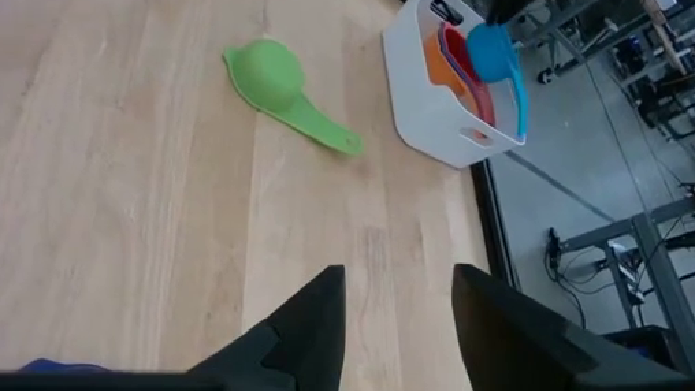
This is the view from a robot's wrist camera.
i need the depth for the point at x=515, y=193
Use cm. 257.3 cm
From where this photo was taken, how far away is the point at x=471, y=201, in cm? 51.7 cm
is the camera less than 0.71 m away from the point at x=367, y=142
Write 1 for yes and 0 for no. 1
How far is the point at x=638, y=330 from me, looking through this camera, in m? 2.083 m
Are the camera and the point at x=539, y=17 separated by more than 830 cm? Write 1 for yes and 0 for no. 0
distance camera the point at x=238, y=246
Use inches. 11.5 in
